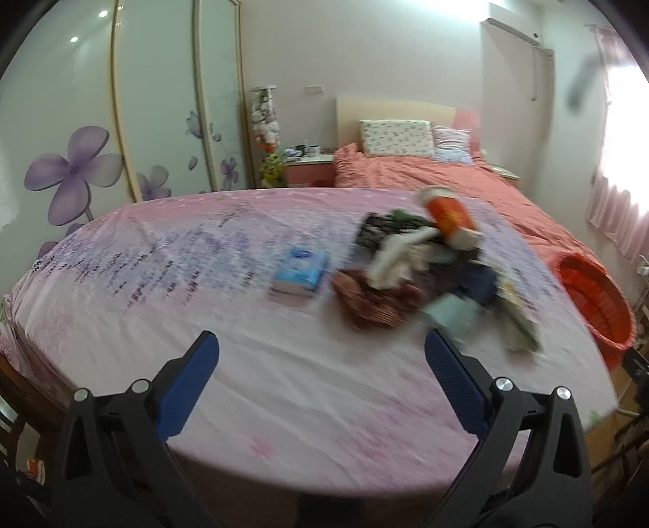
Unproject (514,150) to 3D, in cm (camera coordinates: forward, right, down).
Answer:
(201.5, 221.1, -132.6)

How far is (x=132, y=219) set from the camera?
528 millimetres

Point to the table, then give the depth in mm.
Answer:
[284,366], 210 mm

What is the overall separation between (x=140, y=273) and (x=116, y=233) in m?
0.277

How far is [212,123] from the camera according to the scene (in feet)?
4.579

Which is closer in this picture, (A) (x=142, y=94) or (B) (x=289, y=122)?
(A) (x=142, y=94)

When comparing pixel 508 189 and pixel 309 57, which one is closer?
pixel 508 189

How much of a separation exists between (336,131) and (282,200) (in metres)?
1.933

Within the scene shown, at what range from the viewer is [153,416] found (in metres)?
0.054

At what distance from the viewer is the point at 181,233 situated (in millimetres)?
427

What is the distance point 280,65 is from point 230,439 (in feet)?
8.263

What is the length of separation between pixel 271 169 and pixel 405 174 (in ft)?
3.932

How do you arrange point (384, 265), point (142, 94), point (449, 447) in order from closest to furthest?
1. point (449, 447)
2. point (384, 265)
3. point (142, 94)

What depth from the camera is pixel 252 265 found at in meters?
0.335

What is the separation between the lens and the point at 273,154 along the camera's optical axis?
2.063 metres

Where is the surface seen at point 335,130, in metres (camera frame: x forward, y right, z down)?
(2.090, 0.114, -1.257)

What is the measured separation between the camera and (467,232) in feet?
0.842

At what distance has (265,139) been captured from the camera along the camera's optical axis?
196.8 cm

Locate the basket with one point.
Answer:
(596, 296)
